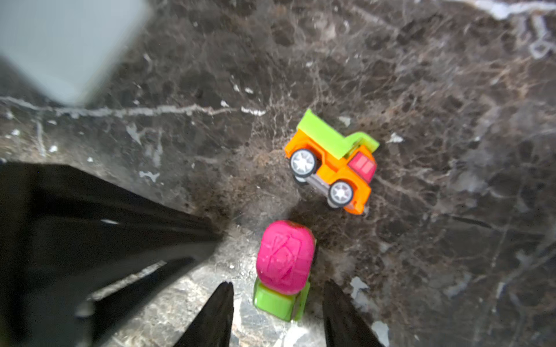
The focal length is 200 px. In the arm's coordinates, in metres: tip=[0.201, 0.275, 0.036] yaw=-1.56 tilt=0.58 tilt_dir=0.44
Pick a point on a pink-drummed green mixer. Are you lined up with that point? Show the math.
Pink-drummed green mixer: pixel (284, 258)
Where the gripper would land: (276, 289)
Offset right in the picture ≈ 0.006 m
Offset up in the picture ≈ 0.017 m
Picture right, in the arm's axes = (cos(yaw), sin(yaw)) = (cos(-1.56), sin(-1.56)) = (0.011, -1.000)
Picture up, in the arm's axes = (-sin(yaw), cos(yaw)) = (1.000, 0.011)
Move = offset right · picture right + offset up · picture up = 0.006 · (0.011, -1.000) + 0.017 · (1.000, 0.011) = (0.017, -0.006) m
New position = tip + move = (0.201, 0.275) + (0.017, -0.006) = (0.218, 0.269) m
Distance to move = √(0.017² + (-0.006)²) = 0.018 m
Lined up (within 0.02 m)? 0.018 < 0.02, so yes
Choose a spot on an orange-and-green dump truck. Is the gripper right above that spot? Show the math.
Orange-and-green dump truck: pixel (331, 162)
Where the gripper would land: (276, 289)
Offset right in the picture ≈ 0.027 m
Offset up in the picture ≈ 0.058 m
Picture right, in the arm's axes = (cos(yaw), sin(yaw)) = (cos(-1.56), sin(-1.56)) = (0.011, -1.000)
Picture up, in the arm's axes = (-sin(yaw), cos(yaw)) = (1.000, 0.011)
Move = offset right · picture right + offset up · picture up = 0.027 · (0.011, -1.000) + 0.058 · (1.000, 0.011) = (0.058, -0.026) m
New position = tip + move = (0.201, 0.275) + (0.058, -0.026) = (0.259, 0.249) m
Distance to move = √(0.058² + (-0.026)²) = 0.064 m
Lined up (within 0.02 m)? 0.064 ≥ 0.02, so no
